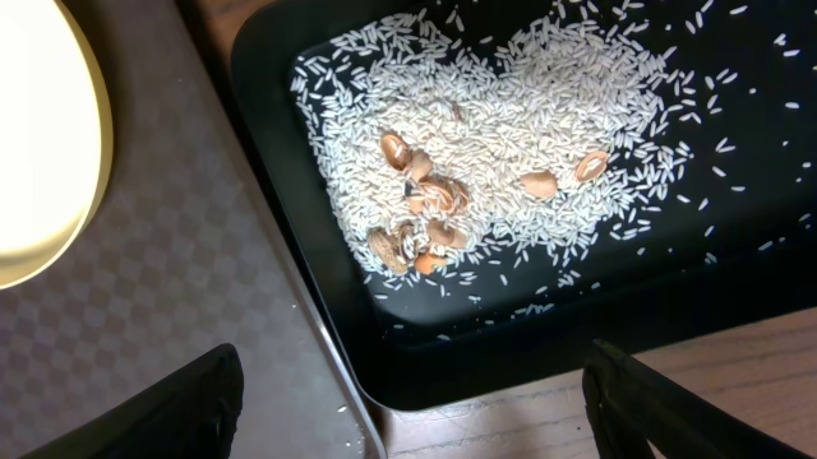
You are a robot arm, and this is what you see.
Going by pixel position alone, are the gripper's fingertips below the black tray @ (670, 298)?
Yes.
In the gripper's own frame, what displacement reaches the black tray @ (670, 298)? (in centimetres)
13.3 centimeters to the right, 4.7 centimeters down and 10.2 centimeters forward.
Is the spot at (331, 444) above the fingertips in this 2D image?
No.
